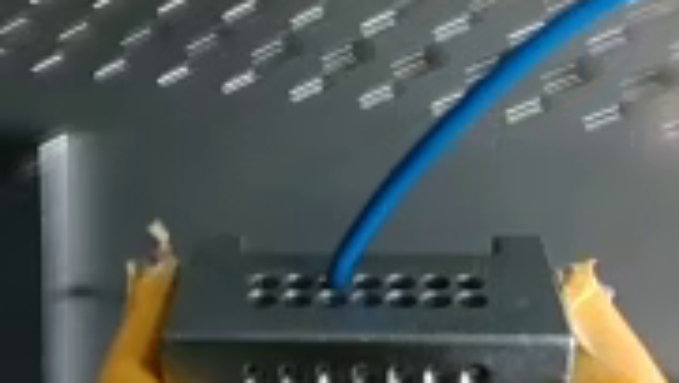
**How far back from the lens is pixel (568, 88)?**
289 mm

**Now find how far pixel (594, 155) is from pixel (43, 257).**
164 mm

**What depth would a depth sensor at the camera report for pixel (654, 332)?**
293 mm

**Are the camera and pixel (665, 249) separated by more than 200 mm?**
Yes

